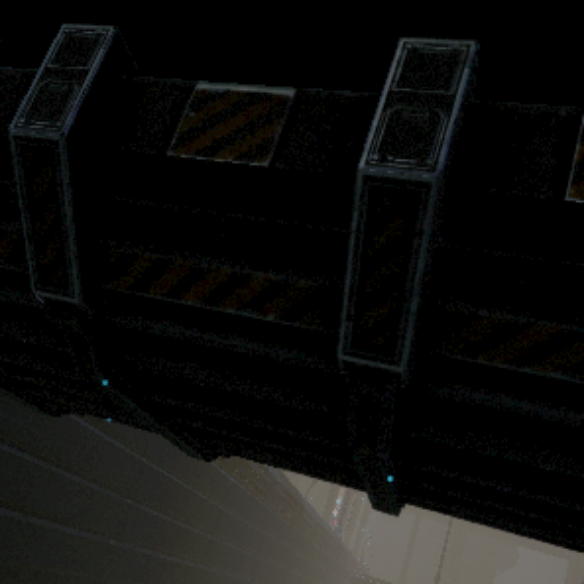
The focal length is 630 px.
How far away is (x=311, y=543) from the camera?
108 feet

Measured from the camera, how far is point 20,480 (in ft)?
31.1

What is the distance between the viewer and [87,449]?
11.2 meters

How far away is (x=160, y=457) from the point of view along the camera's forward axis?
14.0 metres

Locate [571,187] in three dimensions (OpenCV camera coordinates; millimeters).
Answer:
(816, -282, 1983)

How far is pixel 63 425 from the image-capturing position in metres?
10.4

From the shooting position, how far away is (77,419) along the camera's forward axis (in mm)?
10817

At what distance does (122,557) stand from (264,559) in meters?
12.9

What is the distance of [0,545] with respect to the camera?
9.22 m

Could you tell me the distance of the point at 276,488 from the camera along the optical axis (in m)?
25.8

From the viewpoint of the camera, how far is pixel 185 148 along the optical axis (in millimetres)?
2358

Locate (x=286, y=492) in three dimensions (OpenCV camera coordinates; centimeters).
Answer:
(-30, 937, 2779)

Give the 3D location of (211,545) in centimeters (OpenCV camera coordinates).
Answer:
(-248, 787, 1819)
